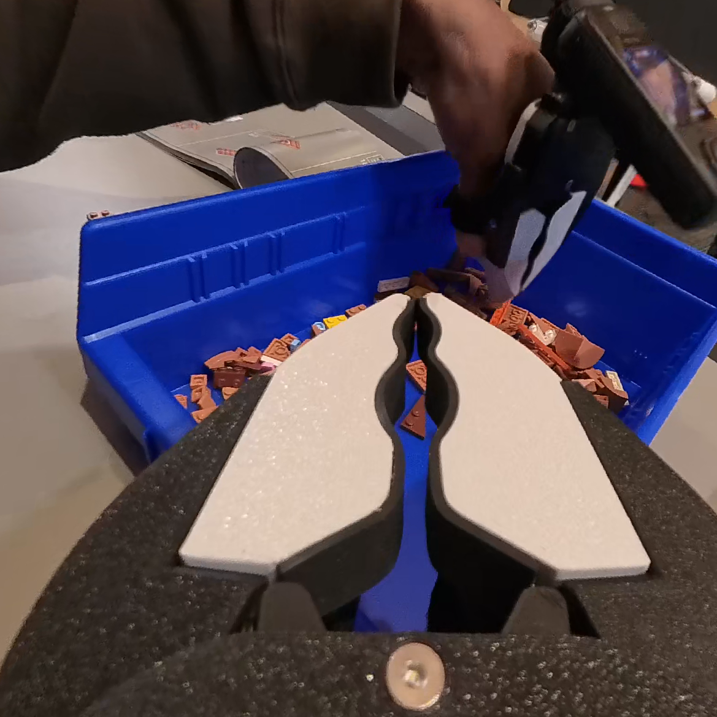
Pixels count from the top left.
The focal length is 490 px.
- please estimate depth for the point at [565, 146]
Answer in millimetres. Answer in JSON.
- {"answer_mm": 234}
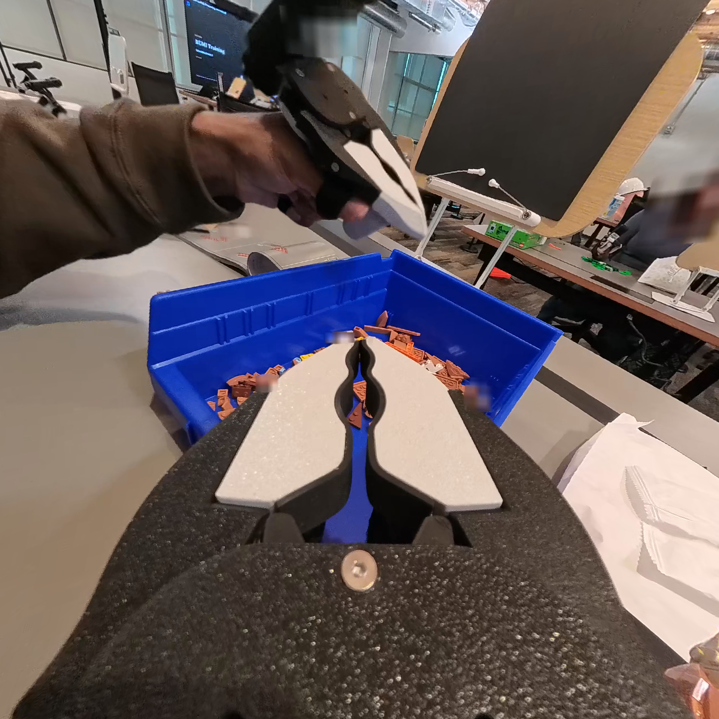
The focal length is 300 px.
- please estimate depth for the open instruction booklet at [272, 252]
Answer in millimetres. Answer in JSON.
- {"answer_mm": 426}
